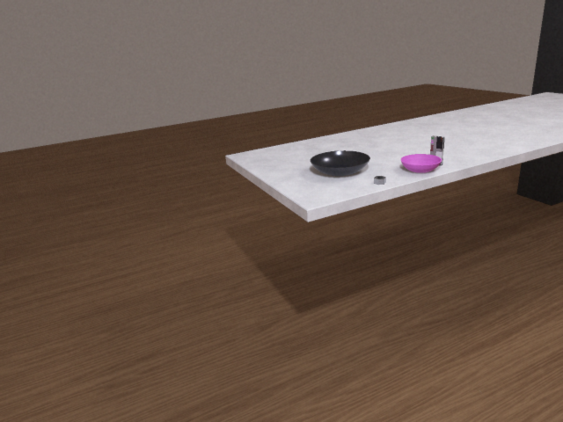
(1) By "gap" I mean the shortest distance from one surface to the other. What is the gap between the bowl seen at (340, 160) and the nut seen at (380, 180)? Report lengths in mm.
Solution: About 46mm
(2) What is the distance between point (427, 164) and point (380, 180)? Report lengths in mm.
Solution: About 129mm
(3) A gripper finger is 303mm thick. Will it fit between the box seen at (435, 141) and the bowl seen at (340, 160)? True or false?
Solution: False
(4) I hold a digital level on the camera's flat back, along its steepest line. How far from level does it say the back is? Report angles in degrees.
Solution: About 67°
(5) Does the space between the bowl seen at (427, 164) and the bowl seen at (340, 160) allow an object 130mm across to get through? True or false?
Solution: False
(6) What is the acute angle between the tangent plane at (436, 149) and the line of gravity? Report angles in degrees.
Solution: About 0°
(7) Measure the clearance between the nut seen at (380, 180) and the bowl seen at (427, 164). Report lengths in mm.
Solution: About 76mm
